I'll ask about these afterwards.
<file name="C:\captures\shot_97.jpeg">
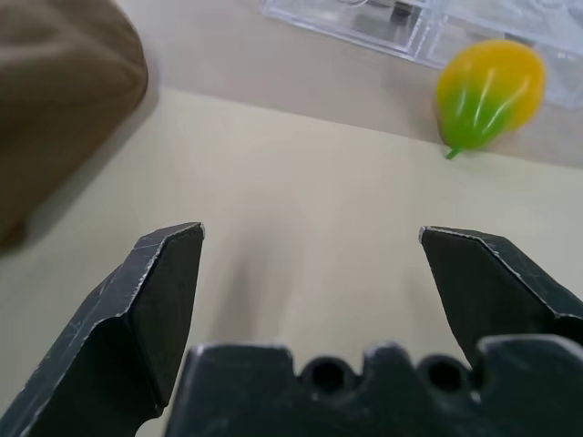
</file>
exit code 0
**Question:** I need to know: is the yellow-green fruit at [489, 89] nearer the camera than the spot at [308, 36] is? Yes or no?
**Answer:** yes

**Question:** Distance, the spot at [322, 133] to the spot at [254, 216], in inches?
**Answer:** 2.7 inches

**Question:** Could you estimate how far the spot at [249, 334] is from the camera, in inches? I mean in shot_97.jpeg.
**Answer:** 4.7 inches

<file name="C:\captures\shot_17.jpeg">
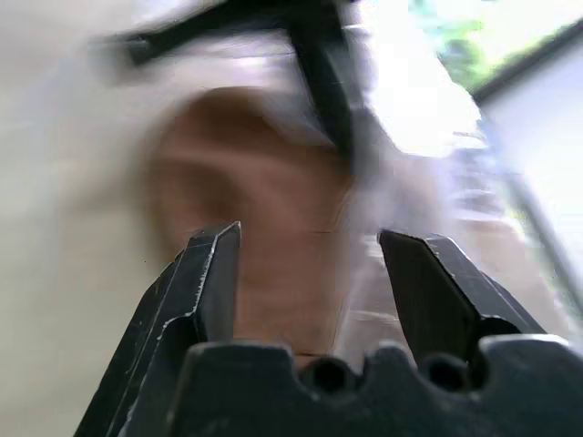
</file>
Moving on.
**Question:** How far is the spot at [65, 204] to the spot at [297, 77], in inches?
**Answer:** 4.6 inches

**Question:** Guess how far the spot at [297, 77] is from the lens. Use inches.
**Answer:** 6.3 inches

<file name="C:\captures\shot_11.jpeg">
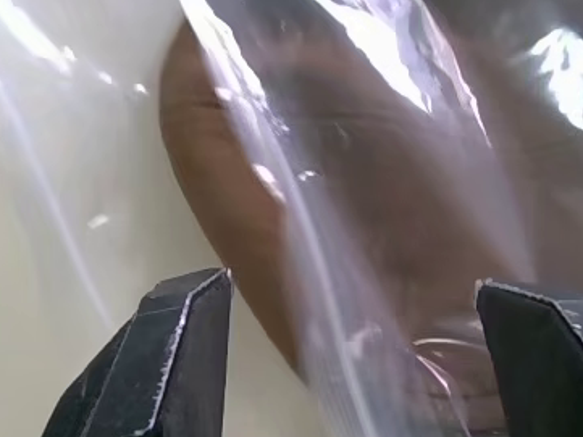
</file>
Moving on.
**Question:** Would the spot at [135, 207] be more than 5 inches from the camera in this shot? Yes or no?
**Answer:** yes

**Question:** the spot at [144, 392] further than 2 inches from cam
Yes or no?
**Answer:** yes

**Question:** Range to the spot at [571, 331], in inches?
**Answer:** 2.8 inches

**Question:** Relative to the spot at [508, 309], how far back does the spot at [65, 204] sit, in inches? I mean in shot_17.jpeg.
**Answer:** 3.7 inches

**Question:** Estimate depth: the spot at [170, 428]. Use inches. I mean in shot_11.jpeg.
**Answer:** 2.5 inches

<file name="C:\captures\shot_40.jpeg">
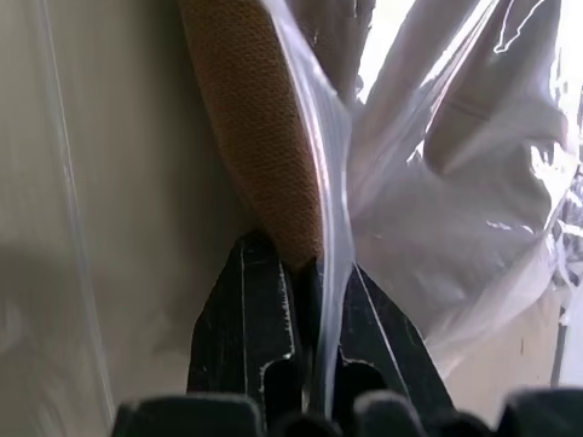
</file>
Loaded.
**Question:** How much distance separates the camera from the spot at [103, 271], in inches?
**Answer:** 3.5 inches

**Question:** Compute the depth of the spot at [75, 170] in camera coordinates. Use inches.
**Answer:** 3.2 inches

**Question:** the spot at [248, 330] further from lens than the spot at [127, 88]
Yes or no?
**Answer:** no

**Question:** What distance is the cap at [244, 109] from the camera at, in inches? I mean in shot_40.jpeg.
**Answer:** 3.1 inches

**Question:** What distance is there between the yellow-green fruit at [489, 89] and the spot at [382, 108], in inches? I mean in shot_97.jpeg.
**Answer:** 2.3 inches

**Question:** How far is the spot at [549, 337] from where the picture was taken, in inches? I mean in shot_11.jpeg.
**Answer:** 3.0 inches

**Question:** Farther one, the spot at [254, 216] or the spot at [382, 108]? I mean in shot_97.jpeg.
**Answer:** the spot at [382, 108]

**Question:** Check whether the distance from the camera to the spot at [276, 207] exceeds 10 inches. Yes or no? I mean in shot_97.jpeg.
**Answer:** no

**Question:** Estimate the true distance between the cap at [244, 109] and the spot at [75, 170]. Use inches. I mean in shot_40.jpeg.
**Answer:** 1.3 inches

